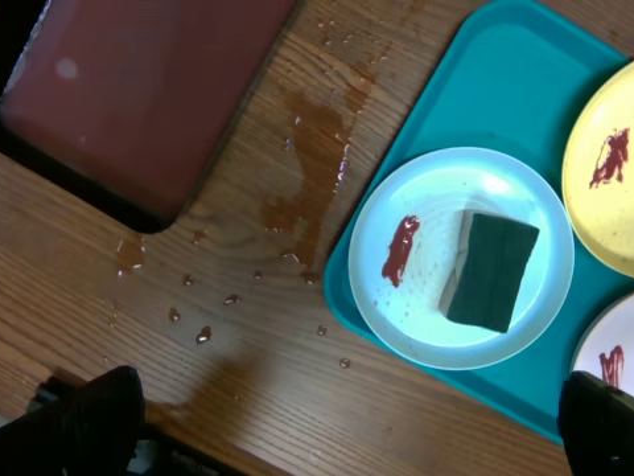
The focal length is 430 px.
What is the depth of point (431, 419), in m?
0.396
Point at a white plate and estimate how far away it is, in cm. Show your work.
Pixel: (453, 180)
Endpoints: (349, 259), (572, 259)
Size in the image = 572 − 349 = 223 px
True size ≈ 18.6 cm
Distance from the camera = focal length × true size ÷ size in the image = 430 × 18.6 ÷ 223 = 35.9 cm
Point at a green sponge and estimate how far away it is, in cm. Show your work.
Pixel: (498, 238)
Endpoints: (473, 324), (502, 217)
Size in the image = √((502 − 473)² + (324 − 217)²) = 111 px
True size ≈ 8.9 cm
Distance from the camera = focal length × true size ÷ size in the image = 430 × 8.9 ÷ 111 = 34.5 cm
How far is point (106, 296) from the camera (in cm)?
37.6
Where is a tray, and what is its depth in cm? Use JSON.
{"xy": [525, 68], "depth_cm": 35.1}
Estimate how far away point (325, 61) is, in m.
0.351
